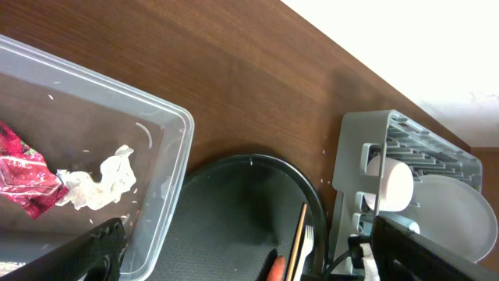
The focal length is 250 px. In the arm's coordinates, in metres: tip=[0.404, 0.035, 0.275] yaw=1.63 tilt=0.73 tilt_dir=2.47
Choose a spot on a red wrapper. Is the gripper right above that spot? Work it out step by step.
Red wrapper: at (32, 186)
Going straight down, the gripper lands at: (140, 175)
Error right in the picture: about -0.110 m
Error up in the picture: about -0.009 m
Picture right, in the arm's axes = (cos(yaw), sin(yaw)) = (cos(1.63), sin(1.63)) = (-0.059, 0.998)
Picture up, in the arm's axes = (-sin(yaw), cos(yaw)) = (-0.998, -0.059)
Move = error right * picture right + error up * picture up = -0.110 * (-0.059, 0.998) + (-0.009) * (-0.998, -0.059) = (0.015, -0.109) m
Target = tip + move = (0.404, 0.035) + (0.015, -0.109) = (0.419, -0.074) m
Distance to move = sqrt(0.015^2 + (-0.109)^2) = 0.110 m
Lined up (within 0.02 m)? 0.110 >= 0.02, so no
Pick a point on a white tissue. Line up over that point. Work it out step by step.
White tissue: at (90, 193)
Going straight down, the gripper lands at: (140, 175)
Error right in the picture: about -0.056 m
Error up in the picture: about -0.018 m
Picture right, in the arm's axes = (cos(yaw), sin(yaw)) = (cos(1.63), sin(1.63)) = (-0.059, 0.998)
Picture up, in the arm's axes = (-sin(yaw), cos(yaw)) = (-0.998, -0.059)
Move = error right * picture right + error up * picture up = -0.056 * (-0.059, 0.998) + (-0.018) * (-0.998, -0.059) = (0.021, -0.055) m
Target = tip + move = (0.404, 0.035) + (0.021, -0.055) = (0.425, -0.020) m
Distance to move = sqrt(0.021^2 + (-0.055)^2) = 0.059 m
Lined up to begin with (within 0.02 m)? 0.059 >= 0.02, so no
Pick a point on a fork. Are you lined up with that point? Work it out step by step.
Fork: at (307, 246)
Going straight down, the gripper lands at: (140, 175)
Error right in the picture: about 0.297 m
Error up in the picture: about -0.141 m
Picture right, in the arm's axes = (cos(yaw), sin(yaw)) = (cos(1.63), sin(1.63)) = (-0.059, 0.998)
Picture up, in the arm's axes = (-sin(yaw), cos(yaw)) = (-0.998, -0.059)
Move = error right * picture right + error up * picture up = 0.297 * (-0.059, 0.998) + (-0.141) * (-0.998, -0.059) = (0.123, 0.305) m
Target = tip + move = (0.404, 0.035) + (0.123, 0.305) = (0.527, 0.340) m
Distance to move = sqrt(0.123^2 + 0.305^2) = 0.329 m
Lined up (within 0.02 m)? 0.329 >= 0.02, so no
